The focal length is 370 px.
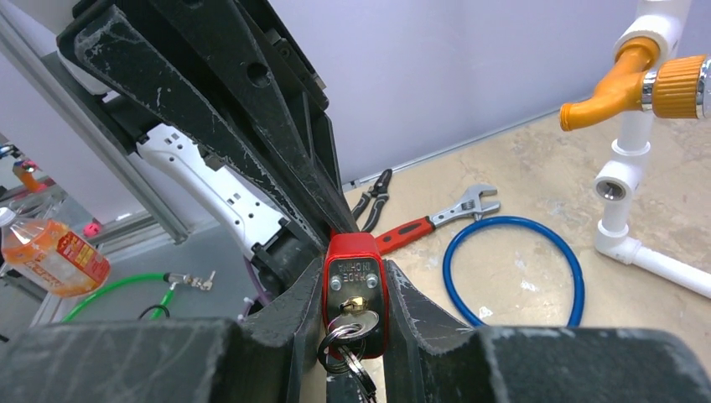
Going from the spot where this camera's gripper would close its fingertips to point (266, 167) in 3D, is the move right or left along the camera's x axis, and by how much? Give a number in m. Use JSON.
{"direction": "left", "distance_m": 0.037}

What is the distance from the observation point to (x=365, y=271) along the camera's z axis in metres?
0.108

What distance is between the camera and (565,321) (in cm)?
43.9

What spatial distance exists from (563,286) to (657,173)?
0.864ft

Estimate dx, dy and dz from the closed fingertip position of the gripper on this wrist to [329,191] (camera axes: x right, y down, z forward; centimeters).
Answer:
(-1.2, -3.2, 0.7)

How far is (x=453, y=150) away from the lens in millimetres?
745

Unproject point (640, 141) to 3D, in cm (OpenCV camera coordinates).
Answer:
(27.9, -6.5, 36.0)

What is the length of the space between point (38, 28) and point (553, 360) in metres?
0.720

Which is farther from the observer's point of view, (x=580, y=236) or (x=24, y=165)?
(x=24, y=165)

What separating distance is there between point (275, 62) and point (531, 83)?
72.8cm

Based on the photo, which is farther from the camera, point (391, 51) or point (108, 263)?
point (108, 263)

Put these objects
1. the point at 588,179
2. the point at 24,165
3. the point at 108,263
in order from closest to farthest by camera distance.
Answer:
1. the point at 588,179
2. the point at 108,263
3. the point at 24,165

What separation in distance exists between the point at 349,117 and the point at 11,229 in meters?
0.613

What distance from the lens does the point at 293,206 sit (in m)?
0.151

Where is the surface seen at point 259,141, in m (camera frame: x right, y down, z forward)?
(-0.042, -0.026, 0.147)

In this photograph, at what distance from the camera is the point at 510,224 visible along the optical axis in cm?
56.2

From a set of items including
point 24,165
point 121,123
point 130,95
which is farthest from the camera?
point 24,165

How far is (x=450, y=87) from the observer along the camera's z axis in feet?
2.348

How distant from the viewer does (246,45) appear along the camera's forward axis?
13.1 centimetres

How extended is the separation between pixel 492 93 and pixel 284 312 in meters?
0.760

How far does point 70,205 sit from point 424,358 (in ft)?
4.484

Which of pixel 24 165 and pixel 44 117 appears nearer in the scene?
pixel 44 117

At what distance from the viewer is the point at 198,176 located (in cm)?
43.9

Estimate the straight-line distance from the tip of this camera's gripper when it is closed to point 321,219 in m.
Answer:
0.027

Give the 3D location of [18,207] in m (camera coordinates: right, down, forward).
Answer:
(-1.080, 0.004, 1.131)

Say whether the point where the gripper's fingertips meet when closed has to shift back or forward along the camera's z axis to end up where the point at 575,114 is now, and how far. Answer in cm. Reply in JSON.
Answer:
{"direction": "forward", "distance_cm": 10.8}

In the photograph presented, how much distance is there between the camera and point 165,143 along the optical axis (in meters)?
0.433
